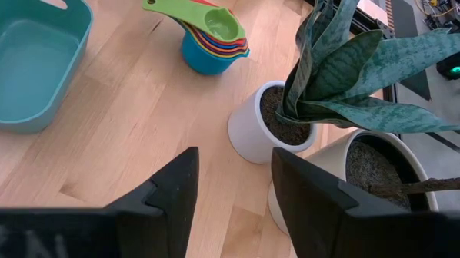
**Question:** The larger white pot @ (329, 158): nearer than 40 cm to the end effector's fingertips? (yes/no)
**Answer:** yes

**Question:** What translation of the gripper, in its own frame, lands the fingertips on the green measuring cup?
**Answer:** 1.2 cm to the left, 6.6 cm up, 25.8 cm forward

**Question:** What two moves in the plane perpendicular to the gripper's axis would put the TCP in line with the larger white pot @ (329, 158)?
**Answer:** 10.8 cm to the right, 6.8 cm down

